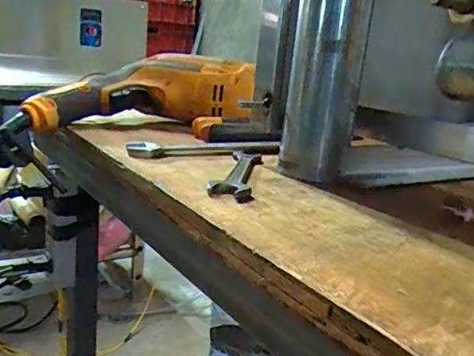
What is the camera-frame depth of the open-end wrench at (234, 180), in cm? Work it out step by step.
Edges: (251, 154), (237, 202)
True size across the view ~ 3.7 cm
Apparent size = sqrt((251 - 237)**2 + (202 - 154)**2) = 50 px
Focal length ~ 490 px
Distance from the camera = focal length * true size / apparent size = 490 * 3.7 / 50 = 36.3 cm
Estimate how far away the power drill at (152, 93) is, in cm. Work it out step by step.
Edges: (21, 104), (254, 93)
True size across the view ~ 24.3 cm
Apparent size = sqrt((254 - 21)**2 + (104 - 93)**2) = 233 px
Distance from the camera = focal length * true size / apparent size = 490 * 24.3 / 233 = 51.1 cm
